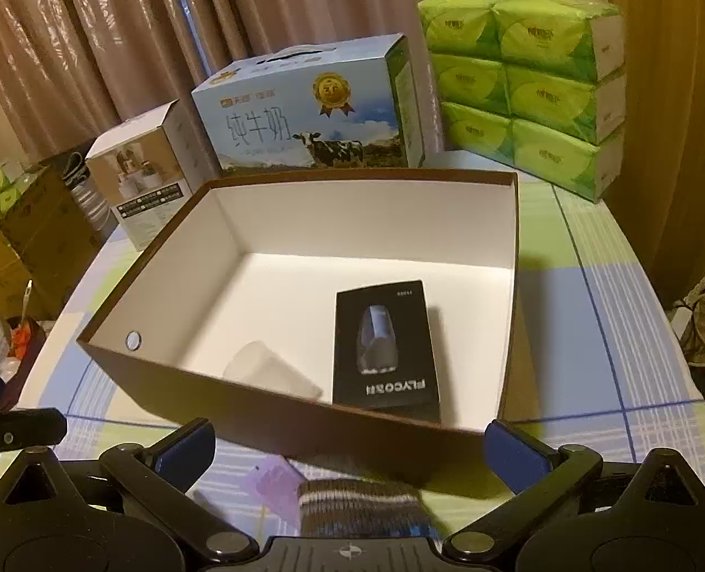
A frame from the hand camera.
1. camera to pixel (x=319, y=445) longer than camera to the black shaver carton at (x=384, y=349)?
Nope.
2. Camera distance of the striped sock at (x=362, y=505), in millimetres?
Around 243mm.
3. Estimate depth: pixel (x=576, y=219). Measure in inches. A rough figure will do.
Around 18in.
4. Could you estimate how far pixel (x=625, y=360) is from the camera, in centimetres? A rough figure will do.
Around 31cm.
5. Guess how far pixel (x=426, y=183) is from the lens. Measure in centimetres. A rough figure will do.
Around 38cm.
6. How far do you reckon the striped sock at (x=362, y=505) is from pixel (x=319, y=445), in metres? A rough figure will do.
Around 0.05m.
